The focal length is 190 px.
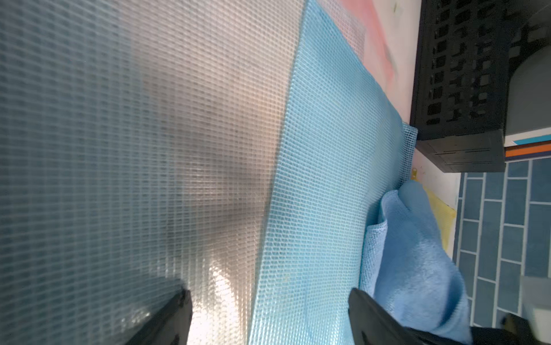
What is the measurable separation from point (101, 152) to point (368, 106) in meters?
0.205

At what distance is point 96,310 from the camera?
0.074m

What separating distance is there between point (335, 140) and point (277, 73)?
0.067 metres

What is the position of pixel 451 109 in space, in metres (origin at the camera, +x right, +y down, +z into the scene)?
(0.237, -0.088, 0.252)

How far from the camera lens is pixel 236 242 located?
0.109 metres

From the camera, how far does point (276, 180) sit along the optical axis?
122 mm

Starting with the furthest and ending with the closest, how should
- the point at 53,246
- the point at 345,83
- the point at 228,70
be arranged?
the point at 345,83, the point at 228,70, the point at 53,246

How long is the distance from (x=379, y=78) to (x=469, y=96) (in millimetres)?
132

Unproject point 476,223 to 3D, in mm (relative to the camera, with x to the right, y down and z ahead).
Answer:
(626, 119, 583)

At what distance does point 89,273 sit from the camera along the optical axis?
0.072 metres

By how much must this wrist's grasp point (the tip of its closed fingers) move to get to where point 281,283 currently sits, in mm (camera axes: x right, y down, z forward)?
(8, 14, 35)

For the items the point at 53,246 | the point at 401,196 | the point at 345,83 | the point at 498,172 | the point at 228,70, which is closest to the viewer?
the point at 53,246

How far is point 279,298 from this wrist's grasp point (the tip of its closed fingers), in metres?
0.042

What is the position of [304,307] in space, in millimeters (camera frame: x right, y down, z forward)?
(25, 88, 144)

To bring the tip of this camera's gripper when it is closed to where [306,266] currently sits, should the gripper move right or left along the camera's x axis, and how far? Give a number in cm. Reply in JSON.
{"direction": "right", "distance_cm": 2.7}

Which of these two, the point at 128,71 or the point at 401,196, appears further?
the point at 401,196

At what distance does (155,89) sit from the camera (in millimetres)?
81

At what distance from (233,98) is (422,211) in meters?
0.217

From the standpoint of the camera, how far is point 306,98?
132mm

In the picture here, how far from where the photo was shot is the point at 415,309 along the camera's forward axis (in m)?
0.178

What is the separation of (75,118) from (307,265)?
145mm

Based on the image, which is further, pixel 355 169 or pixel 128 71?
pixel 355 169

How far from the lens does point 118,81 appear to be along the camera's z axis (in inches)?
2.91

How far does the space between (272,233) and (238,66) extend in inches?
3.63

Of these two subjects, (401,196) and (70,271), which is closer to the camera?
(70,271)

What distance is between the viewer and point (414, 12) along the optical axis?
27.2 cm

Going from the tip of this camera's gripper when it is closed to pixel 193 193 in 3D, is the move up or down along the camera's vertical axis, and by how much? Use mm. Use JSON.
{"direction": "up", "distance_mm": 45}
